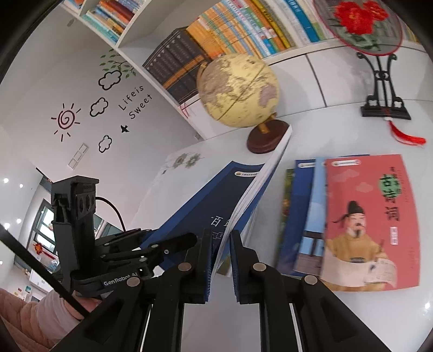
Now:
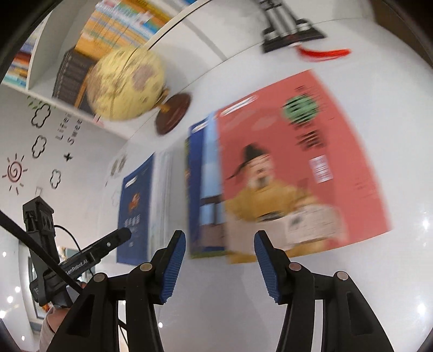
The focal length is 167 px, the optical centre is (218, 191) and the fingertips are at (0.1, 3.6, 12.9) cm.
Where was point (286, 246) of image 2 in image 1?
[362, 283]
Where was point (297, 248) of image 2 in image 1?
[368, 286]
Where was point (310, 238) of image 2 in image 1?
[377, 281]
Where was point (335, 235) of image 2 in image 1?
[391, 282]
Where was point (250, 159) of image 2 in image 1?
[352, 213]
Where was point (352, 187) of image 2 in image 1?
[406, 253]
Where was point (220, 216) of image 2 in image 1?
[318, 250]
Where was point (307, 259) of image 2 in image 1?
[371, 294]
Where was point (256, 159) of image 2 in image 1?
[357, 214]
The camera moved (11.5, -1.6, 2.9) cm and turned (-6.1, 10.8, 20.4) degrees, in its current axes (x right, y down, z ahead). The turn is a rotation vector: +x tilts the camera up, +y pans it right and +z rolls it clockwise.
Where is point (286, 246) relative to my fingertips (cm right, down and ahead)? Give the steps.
In image 1: (362, 283)
Lens distortion: too large to triangulate
Depth ≈ 13.8 cm
Right of the camera ≈ 6.2 cm
Down from the camera ≈ 5.0 cm
From the fingertips = (right, down, depth) - fingertips = (6.2, 5.0, 13.8) - (0.1, 3.6, 12.9) = (6.1, 1.4, 0.9) cm
Between the fingers? no
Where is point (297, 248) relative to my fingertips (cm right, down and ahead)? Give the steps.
In image 1: (368, 286)
Lens distortion: too large to triangulate
Depth ≈ 13.1 cm
Right of the camera ≈ 7.0 cm
Down from the camera ≈ 5.1 cm
From the fingertips = (right, down, depth) - fingertips = (7.0, 5.1, 13.1) - (0.1, 3.6, 12.9) = (6.9, 1.5, 0.2) cm
Between the fingers? no
